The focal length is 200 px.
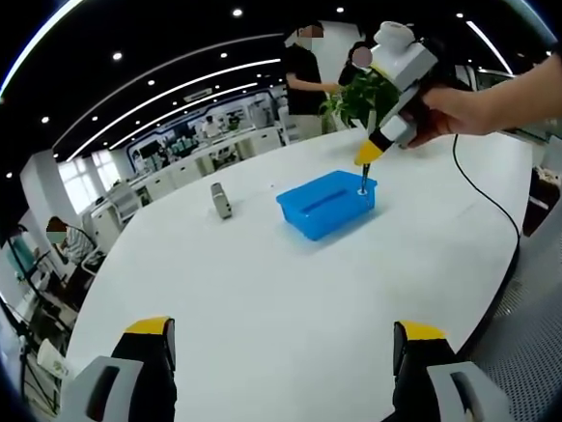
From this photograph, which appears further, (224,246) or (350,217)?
(224,246)

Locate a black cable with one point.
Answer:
(494,203)

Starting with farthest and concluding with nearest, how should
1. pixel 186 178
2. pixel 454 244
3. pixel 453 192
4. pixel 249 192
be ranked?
pixel 186 178 > pixel 249 192 > pixel 453 192 > pixel 454 244

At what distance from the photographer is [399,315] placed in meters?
0.17

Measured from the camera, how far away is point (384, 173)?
1.620 ft

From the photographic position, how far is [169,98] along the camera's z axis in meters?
4.30

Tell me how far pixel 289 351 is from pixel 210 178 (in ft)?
2.99

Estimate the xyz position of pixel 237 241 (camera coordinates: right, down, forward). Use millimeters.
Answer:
(-87, 61, 394)

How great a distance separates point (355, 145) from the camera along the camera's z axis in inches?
32.00

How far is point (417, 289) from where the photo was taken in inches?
7.53

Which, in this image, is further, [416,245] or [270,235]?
[270,235]

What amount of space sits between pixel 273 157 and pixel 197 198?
1.336 ft

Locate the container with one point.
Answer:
(325, 205)

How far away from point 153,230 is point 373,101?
82.6cm

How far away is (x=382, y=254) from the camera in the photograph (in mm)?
260

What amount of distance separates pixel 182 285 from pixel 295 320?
0.22 m

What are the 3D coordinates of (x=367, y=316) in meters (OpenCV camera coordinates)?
(0.095, 0.115, 0.188)

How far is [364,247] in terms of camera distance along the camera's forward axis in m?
0.28

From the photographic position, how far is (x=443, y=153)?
0.54 meters
